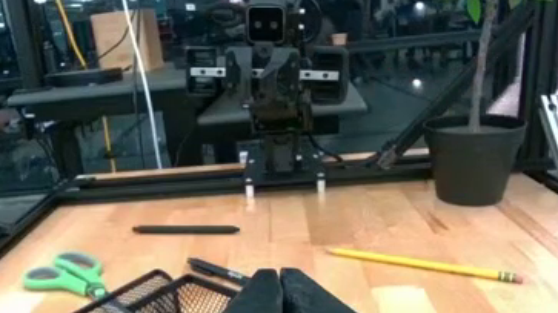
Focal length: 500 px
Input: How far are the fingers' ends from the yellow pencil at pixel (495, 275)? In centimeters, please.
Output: My estimate: 43.1 centimeters.
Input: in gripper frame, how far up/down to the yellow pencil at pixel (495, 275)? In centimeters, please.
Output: You'd move 16.7 centimeters down.
